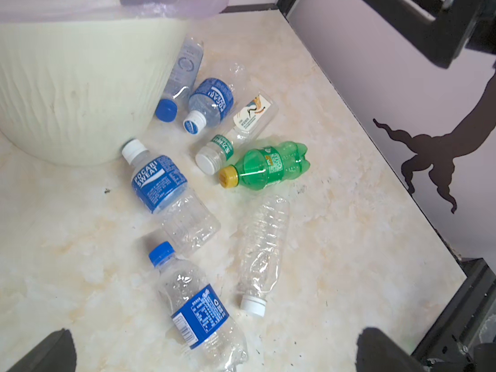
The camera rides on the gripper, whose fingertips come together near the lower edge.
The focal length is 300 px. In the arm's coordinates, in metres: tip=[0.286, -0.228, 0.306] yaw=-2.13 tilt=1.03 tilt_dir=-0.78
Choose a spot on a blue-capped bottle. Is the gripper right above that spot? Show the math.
Blue-capped bottle: pixel (197, 300)
Where the gripper would land: (120, 363)
Error right in the picture ≈ 0.072 m
Error up in the picture ≈ 0.055 m
Picture right, in the arm's axes = (cos(yaw), sin(yaw)) = (cos(-2.13), sin(-2.13)) = (-0.531, -0.848)
Picture up, in the arm's axes = (-sin(yaw), cos(yaw)) = (0.848, -0.531)
Move = error right × picture right + error up × picture up = 0.072 × (-0.531, -0.848) + 0.055 × (0.848, -0.531) = (0.008, -0.090) m
New position = tip + move = (0.286, -0.228) + (0.008, -0.090) = (0.294, -0.318) m
Distance to move = √(0.008² + (-0.090)²) = 0.090 m
Lined up (within 0.02 m)? 0.090 ≥ 0.02, so no
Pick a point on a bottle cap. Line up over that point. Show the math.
Bottle cap: pixel (251, 304)
Where the gripper would land: (120, 363)
Error right in the picture ≈ 0.154 m
Error up in the picture ≈ 0.060 m
Picture right, in the arm's axes = (cos(yaw), sin(yaw)) = (cos(-2.13), sin(-2.13)) = (-0.531, -0.848)
Picture up, in the arm's axes = (-sin(yaw), cos(yaw)) = (0.848, -0.531)
Move = error right × picture right + error up × picture up = 0.154 × (-0.531, -0.848) + 0.060 × (0.848, -0.531) = (-0.031, -0.162) m
New position = tip + move = (0.286, -0.228) + (-0.031, -0.162) = (0.255, -0.390) m
Distance to move = √((-0.031)² + (-0.162)²) = 0.165 m
Lined up before the move (within 0.02 m)? 0.165 ≥ 0.02, so no
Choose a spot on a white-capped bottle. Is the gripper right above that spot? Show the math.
White-capped bottle: pixel (242, 128)
Where the gripper would land: (120, 363)
Error right in the picture ≈ 0.138 m
Error up in the picture ≈ 0.295 m
Picture right, in the arm's axes = (cos(yaw), sin(yaw)) = (cos(-2.13), sin(-2.13)) = (-0.531, -0.848)
Picture up, in the arm's axes = (-sin(yaw), cos(yaw)) = (0.848, -0.531)
Move = error right × picture right + error up × picture up = 0.138 × (-0.531, -0.848) + 0.295 × (0.848, -0.531) = (0.177, -0.274) m
New position = tip + move = (0.286, -0.228) + (0.177, -0.274) = (0.463, -0.502) m
Distance to move = √(0.177² + (-0.274)²) = 0.326 m
Lined up (within 0.02 m)? 0.326 ≥ 0.02, so no
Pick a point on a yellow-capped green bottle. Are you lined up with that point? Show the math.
Yellow-capped green bottle: pixel (266, 166)
Where the gripper would land: (120, 363)
Error right in the picture ≈ 0.175 m
Error up in the picture ≈ 0.239 m
Picture right, in the arm's axes = (cos(yaw), sin(yaw)) = (cos(-2.13), sin(-2.13)) = (-0.531, -0.848)
Picture up, in the arm's axes = (-sin(yaw), cos(yaw)) = (0.848, -0.531)
Move = error right × picture right + error up × picture up = 0.175 × (-0.531, -0.848) + 0.239 × (0.848, -0.531) = (0.110, -0.275) m
New position = tip + move = (0.286, -0.228) + (0.110, -0.275) = (0.396, -0.503) m
Distance to move = √(0.110² + (-0.275)²) = 0.296 m
Lined up (within 0.02 m)? 0.296 ≥ 0.02, so no
